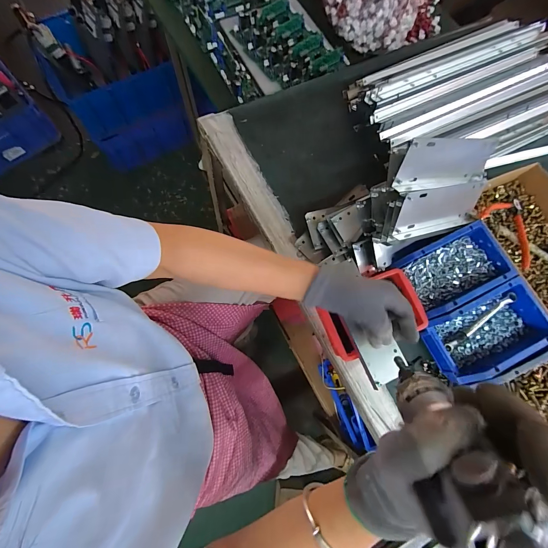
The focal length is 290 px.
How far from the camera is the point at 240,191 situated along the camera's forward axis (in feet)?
1.709

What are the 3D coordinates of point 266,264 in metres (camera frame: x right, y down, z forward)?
(-0.009, -0.012, 0.350)

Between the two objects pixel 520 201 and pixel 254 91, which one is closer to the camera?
pixel 520 201

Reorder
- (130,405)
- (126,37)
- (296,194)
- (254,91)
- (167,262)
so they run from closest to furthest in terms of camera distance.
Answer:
(130,405) < (167,262) < (296,194) < (254,91) < (126,37)

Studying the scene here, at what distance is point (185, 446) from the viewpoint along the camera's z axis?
32.1cm

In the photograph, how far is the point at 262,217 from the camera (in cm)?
51.5

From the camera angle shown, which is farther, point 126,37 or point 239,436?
point 126,37

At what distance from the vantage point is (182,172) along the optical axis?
1.410 meters

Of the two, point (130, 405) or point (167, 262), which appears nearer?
point (130, 405)

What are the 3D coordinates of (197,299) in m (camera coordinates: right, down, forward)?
(-0.154, 0.051, 0.584)

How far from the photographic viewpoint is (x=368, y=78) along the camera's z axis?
54.1cm

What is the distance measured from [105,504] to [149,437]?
6.8 centimetres

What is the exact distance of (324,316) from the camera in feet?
1.421

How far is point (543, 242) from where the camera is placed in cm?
52.7

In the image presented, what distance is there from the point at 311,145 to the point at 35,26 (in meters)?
1.107

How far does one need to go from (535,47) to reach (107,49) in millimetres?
1413

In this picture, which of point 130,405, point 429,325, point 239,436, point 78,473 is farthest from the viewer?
point 239,436

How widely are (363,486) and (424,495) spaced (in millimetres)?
65

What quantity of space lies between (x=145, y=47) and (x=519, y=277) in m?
1.526

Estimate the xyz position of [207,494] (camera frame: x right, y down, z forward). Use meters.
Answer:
(-0.122, 0.402, 0.528)

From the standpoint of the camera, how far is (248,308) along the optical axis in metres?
0.650

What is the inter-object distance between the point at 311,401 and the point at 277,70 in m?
1.136

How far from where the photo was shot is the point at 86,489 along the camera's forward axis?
195mm
